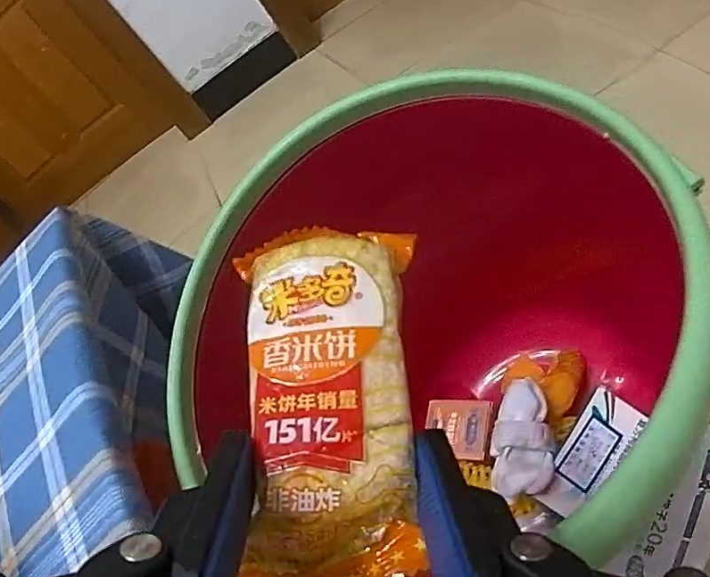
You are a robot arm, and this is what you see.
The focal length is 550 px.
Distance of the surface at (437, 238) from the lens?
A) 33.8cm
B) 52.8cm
A)
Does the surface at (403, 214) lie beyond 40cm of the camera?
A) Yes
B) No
B)
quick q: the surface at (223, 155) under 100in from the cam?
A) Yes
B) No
A)
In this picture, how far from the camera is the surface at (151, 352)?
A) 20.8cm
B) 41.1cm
B)
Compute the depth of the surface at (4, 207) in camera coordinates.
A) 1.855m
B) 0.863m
A)
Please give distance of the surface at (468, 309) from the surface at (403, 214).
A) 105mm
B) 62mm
A)
